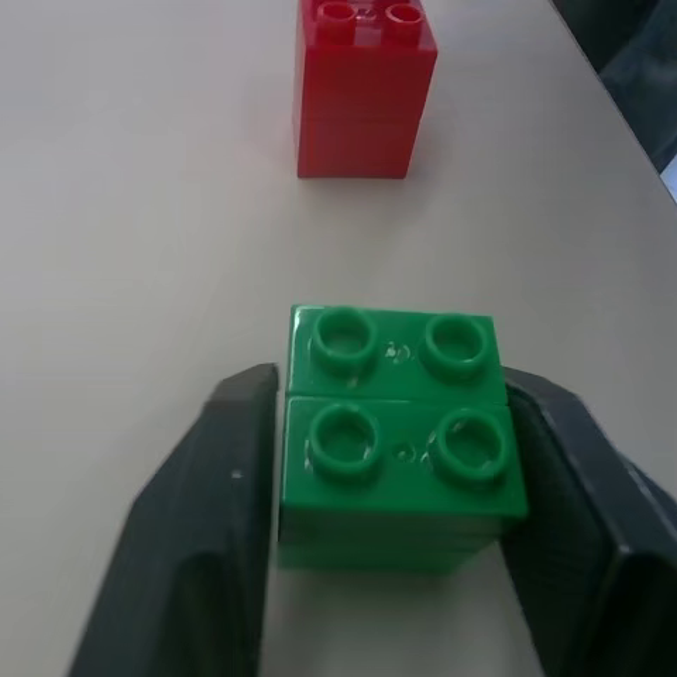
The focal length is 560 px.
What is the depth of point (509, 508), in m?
0.071
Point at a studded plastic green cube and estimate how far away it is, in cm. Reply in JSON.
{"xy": [401, 439], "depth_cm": 7.6}
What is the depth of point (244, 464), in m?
0.069
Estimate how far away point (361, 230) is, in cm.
13.7
